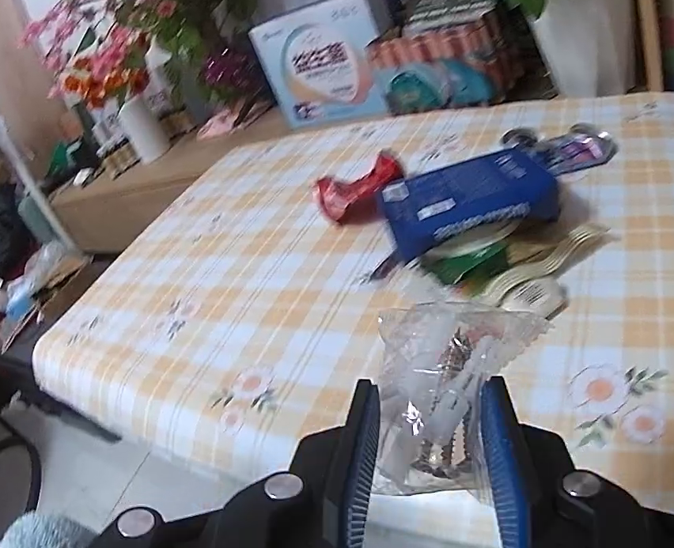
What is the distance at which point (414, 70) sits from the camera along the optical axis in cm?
71.7

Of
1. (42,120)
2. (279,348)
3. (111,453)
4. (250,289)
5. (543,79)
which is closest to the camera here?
(279,348)

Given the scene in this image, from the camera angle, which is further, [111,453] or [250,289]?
[111,453]

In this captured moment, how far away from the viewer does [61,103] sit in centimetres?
188.2

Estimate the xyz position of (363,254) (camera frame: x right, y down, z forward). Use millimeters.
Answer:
(26, -20, 484)

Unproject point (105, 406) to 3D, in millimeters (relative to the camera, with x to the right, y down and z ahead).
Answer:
(-263, 143, 486)

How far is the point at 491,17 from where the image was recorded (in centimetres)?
66.1

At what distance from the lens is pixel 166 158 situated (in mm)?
1328

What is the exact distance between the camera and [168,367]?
1.532 feet

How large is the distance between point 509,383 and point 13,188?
209.2 cm

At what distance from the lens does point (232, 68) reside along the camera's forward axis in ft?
3.85

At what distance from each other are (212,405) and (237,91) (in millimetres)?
1024

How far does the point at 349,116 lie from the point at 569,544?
0.93 m

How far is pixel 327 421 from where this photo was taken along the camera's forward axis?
337mm

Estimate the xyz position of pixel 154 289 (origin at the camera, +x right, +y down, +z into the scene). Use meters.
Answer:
(-0.241, 0.020, 0.610)

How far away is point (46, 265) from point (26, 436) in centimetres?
59.4

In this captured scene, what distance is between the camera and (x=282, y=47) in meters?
0.89

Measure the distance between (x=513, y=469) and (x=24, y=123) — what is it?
7.572 ft

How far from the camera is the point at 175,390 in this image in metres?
0.43

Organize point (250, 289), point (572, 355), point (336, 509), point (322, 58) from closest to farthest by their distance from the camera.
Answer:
point (336, 509), point (572, 355), point (250, 289), point (322, 58)

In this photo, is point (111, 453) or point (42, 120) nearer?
point (111, 453)

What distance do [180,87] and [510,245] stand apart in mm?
1186
